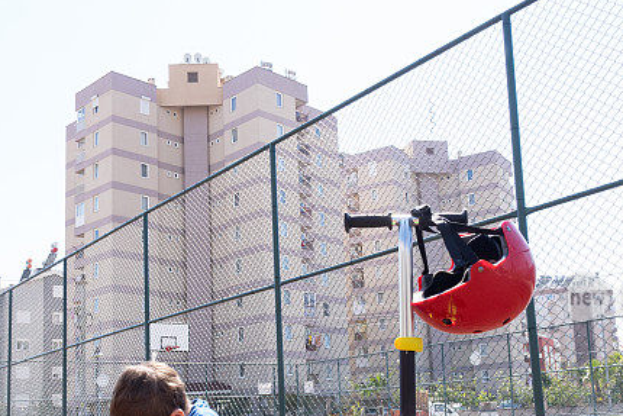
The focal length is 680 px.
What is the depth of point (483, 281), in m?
1.496
